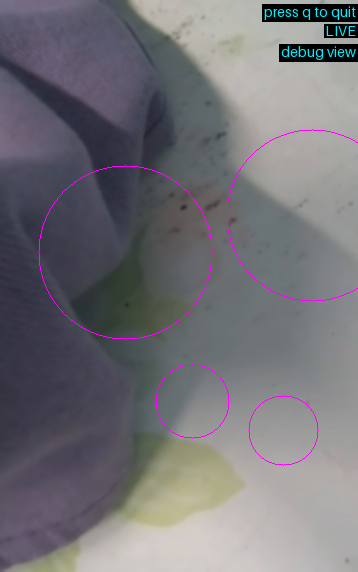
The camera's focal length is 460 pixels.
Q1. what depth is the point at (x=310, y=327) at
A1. 16 centimetres

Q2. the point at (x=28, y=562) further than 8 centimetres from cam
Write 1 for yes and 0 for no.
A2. 1

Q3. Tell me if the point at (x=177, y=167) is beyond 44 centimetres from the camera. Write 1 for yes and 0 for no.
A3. 0

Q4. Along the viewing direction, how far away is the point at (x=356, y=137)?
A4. 17 centimetres

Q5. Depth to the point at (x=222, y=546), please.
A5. 15 centimetres

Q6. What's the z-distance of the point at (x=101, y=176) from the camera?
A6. 17 centimetres

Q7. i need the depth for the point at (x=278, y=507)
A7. 15 centimetres

